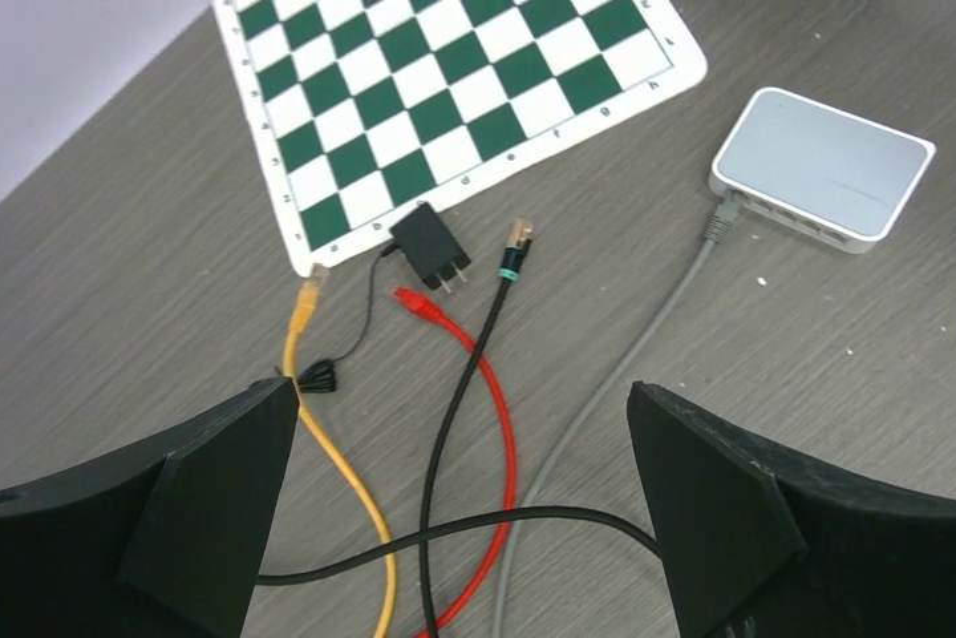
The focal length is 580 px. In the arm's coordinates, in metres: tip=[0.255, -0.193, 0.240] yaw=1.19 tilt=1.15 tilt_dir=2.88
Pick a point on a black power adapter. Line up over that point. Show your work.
Black power adapter: at (430, 245)
Where the gripper would land: (561, 440)
Gap right in the image ≈ -0.080 m
Gap up in the image ≈ 0.130 m
Image right, in the arm's axes = (cos(yaw), sin(yaw)) = (cos(1.19), sin(1.19)) = (0.372, 0.928)
Image up, in the arm's axes = (-sin(yaw), cos(yaw)) = (-0.928, 0.372)
Move = gap right × image right + gap up × image up = -0.080 × (0.372, 0.928) + 0.130 × (-0.928, 0.372) = (-0.150, -0.026) m
Target = tip + move = (0.255, -0.193) + (-0.150, -0.026) = (0.105, -0.219) m
Distance to move = √((-0.150)² + (-0.026)²) = 0.152 m
Already lined up (within 0.02 m)? 0.152 ≥ 0.02, so no
